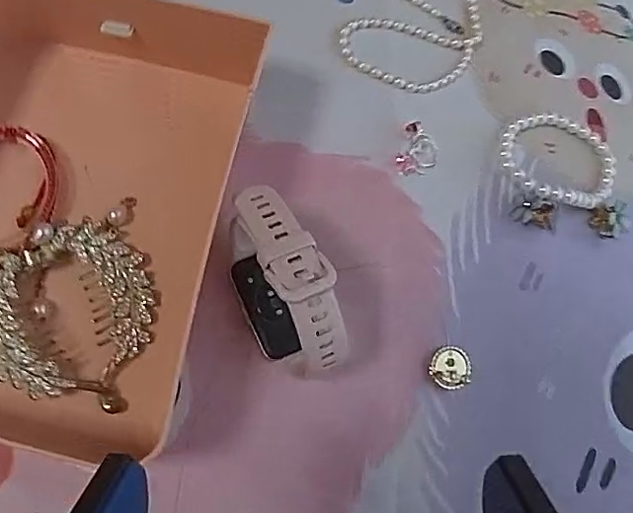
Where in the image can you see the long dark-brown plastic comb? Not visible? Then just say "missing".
missing
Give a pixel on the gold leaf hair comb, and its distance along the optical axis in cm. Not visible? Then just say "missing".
x=65, y=307, 22.6 cm
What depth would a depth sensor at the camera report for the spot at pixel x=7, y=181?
~23.5 cm.
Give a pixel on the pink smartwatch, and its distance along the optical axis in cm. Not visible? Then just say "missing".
x=292, y=288, 19.6 cm
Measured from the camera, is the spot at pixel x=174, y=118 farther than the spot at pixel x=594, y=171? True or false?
False.
